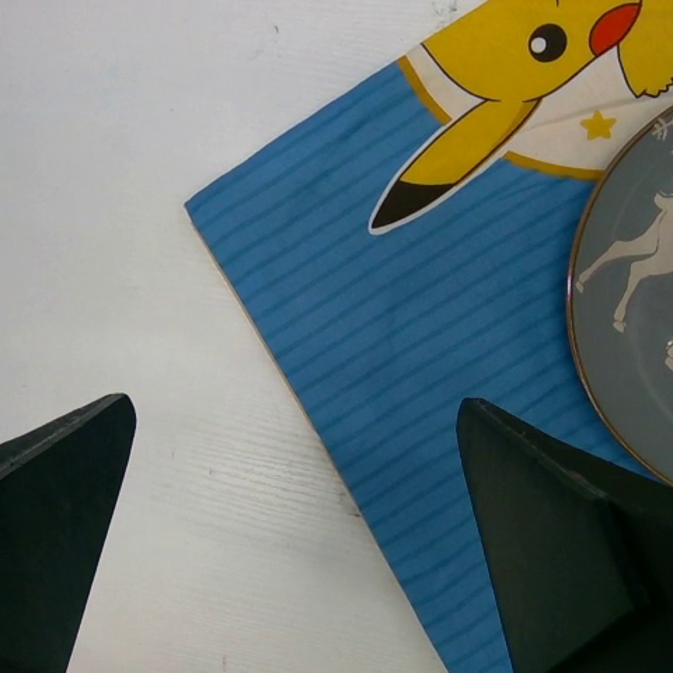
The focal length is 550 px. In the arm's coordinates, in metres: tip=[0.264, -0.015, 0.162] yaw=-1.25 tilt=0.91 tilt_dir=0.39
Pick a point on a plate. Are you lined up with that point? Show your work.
Plate: at (668, 288)
Going straight down, the gripper lands at: (332, 383)
Offset right in the picture ≈ 0.167 m
Offset up in the picture ≈ 0.048 m
Picture right, in the arm's axes = (cos(yaw), sin(yaw)) = (cos(-1.25), sin(-1.25)) = (0.315, -0.949)
Picture up, in the arm's axes = (-sin(yaw), cos(yaw)) = (0.949, 0.315)
Move = offset right × picture right + offset up × picture up = 0.167 × (0.315, -0.949) + 0.048 × (0.949, 0.315) = (0.098, -0.143) m
New position = tip + move = (0.264, -0.015) + (0.098, -0.143) = (0.362, -0.158) m
Distance to move = √(0.098² + (-0.143)²) = 0.173 m
Lined up (within 0.02 m)? 0.173 ≥ 0.02, so no
